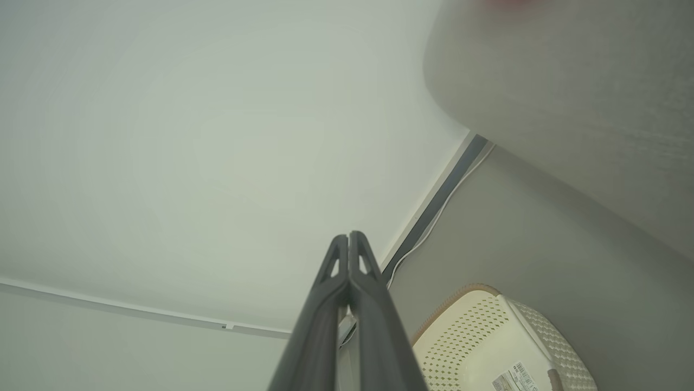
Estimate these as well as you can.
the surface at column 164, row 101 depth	57.2cm
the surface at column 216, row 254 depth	80.0cm
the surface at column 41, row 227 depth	67.8cm
